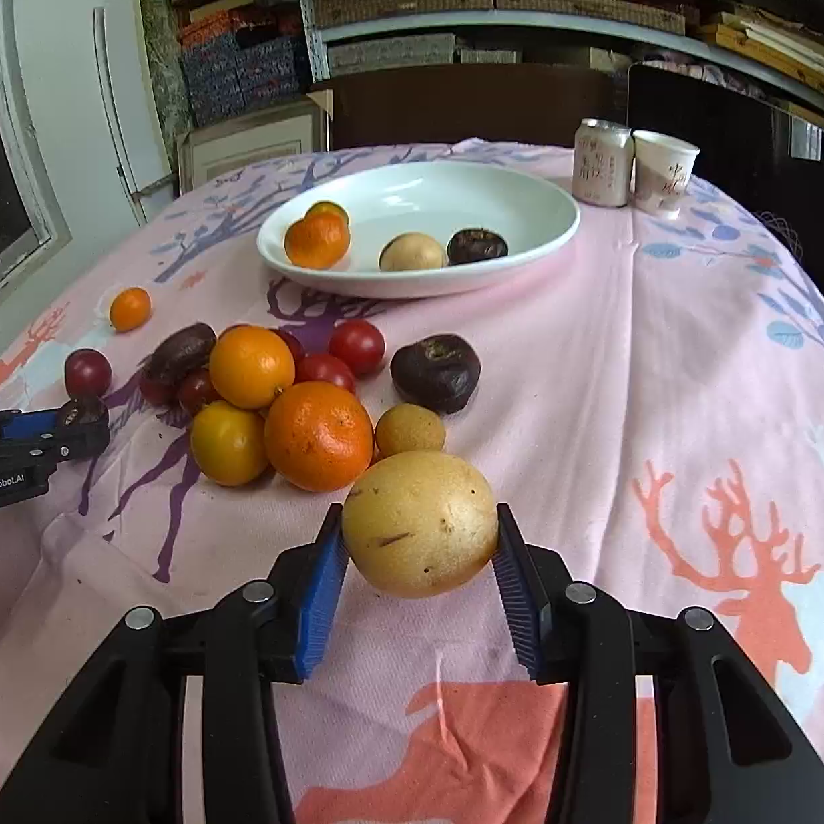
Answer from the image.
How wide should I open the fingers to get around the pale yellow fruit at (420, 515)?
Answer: approximately 4.1 centimetres
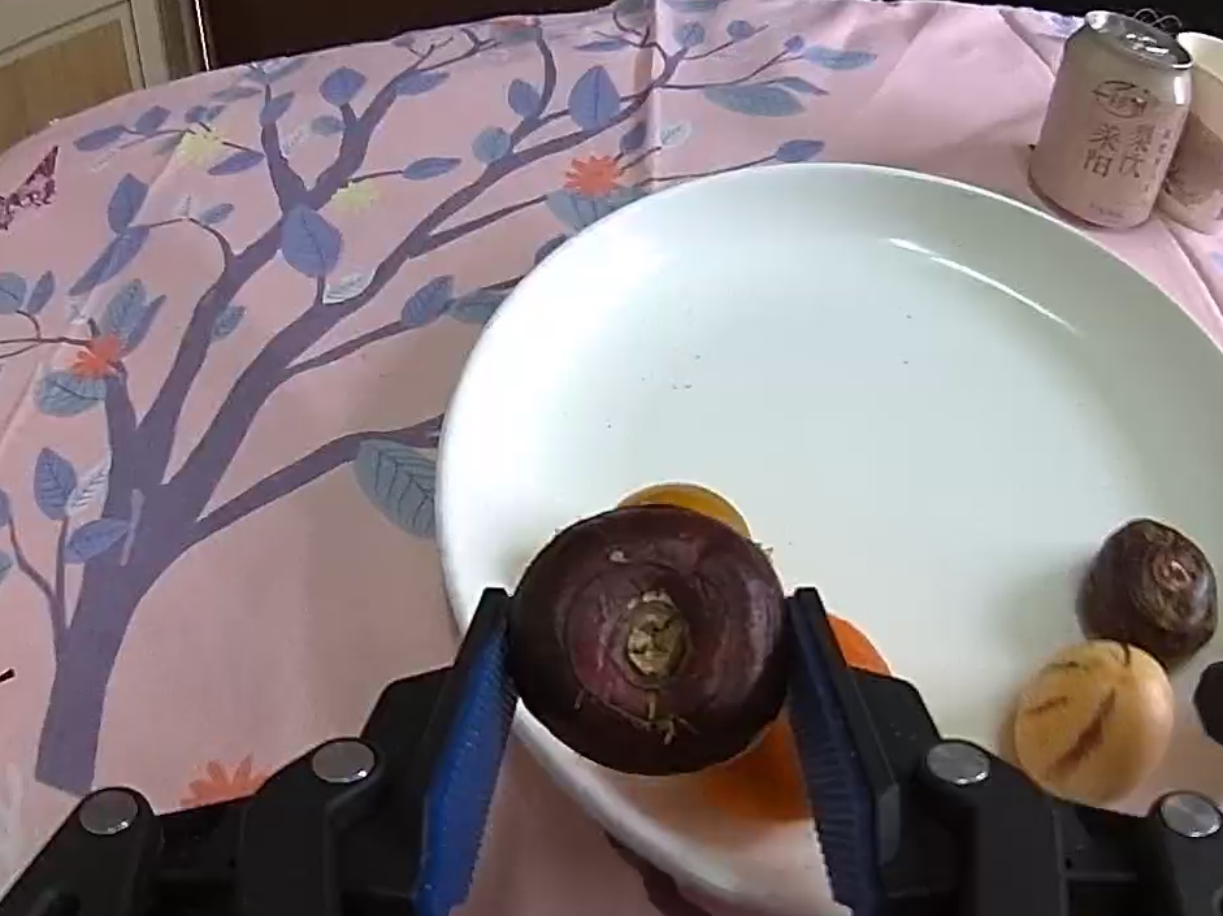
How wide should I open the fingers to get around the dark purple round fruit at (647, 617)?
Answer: approximately 3.8 centimetres
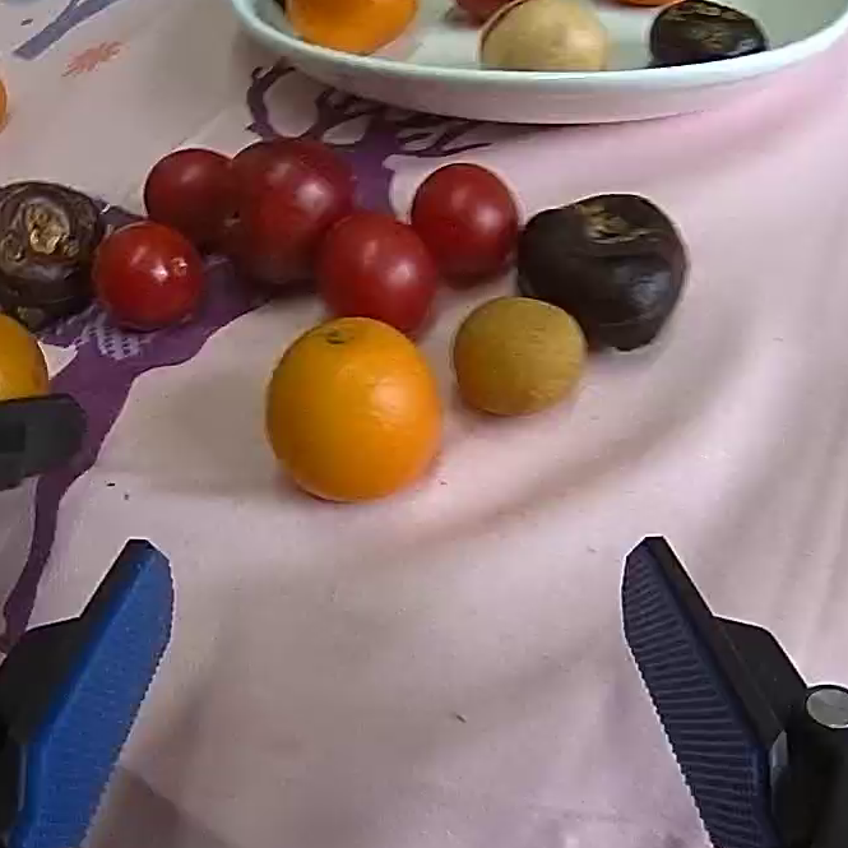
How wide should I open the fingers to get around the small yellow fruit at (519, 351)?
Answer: approximately 2.9 centimetres
